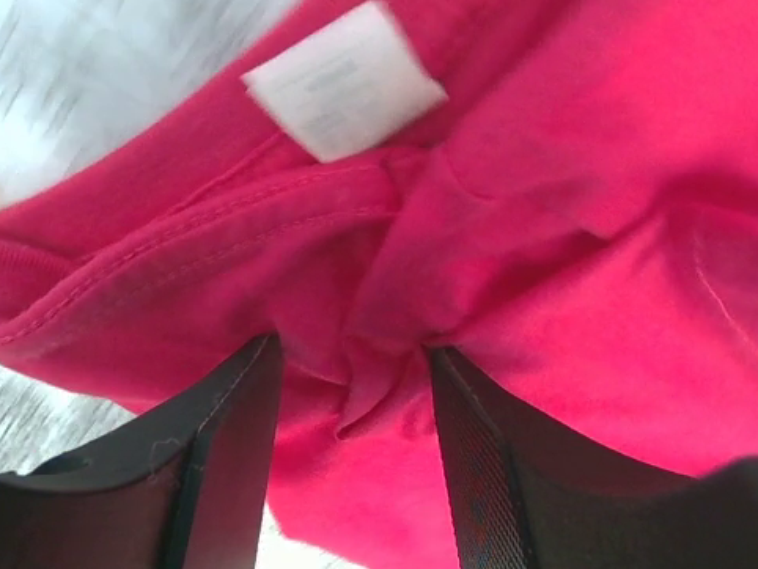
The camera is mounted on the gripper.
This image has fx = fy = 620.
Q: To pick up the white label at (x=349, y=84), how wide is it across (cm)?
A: 2.8
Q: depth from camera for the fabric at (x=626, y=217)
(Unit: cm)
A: 12.5
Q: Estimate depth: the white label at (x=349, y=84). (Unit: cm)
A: 11.3
